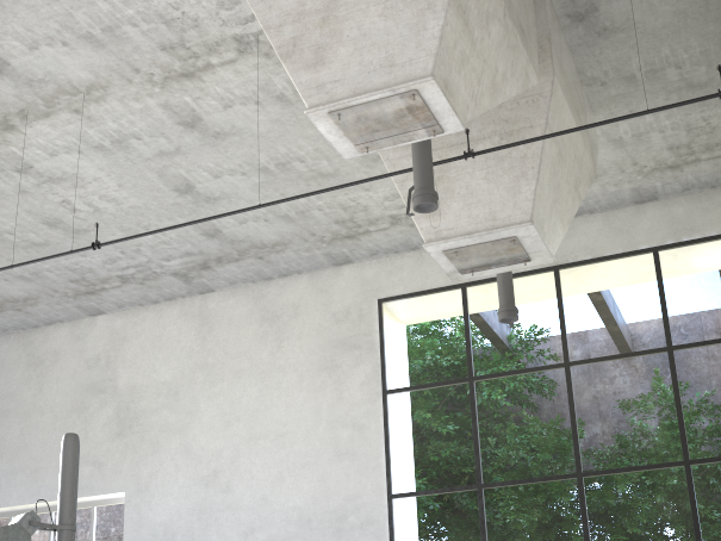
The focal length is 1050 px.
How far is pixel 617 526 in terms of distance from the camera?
26.0 metres

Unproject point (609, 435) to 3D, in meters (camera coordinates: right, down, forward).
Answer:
(7.56, 5.03, 31.79)

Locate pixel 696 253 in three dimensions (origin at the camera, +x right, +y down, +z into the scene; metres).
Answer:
(9.53, -0.46, 30.15)

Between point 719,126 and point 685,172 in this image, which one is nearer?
point 719,126

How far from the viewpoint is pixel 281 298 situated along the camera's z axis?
18051mm

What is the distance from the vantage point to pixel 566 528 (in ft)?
85.0

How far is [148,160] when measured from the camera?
47.0ft

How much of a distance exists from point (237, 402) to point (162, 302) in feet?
8.62

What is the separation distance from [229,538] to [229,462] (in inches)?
49.3

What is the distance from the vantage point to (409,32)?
8.07 m

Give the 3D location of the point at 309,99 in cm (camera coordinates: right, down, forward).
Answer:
(-40, -132, 821)

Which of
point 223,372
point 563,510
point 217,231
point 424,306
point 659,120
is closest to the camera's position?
point 659,120

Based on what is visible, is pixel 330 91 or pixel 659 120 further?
pixel 659 120

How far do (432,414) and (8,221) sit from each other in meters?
17.4

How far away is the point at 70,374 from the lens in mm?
19227

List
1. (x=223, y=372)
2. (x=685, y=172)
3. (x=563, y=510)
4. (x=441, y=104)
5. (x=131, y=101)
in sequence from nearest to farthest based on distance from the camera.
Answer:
(x=441, y=104) < (x=131, y=101) < (x=685, y=172) < (x=223, y=372) < (x=563, y=510)

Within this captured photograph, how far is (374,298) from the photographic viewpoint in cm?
1737

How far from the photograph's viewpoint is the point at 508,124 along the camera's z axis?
10852 millimetres

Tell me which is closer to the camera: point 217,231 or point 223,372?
point 217,231

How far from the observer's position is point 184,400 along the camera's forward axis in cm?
1807

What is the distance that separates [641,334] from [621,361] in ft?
4.33

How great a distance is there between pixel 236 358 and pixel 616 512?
512 inches

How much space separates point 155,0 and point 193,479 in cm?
888
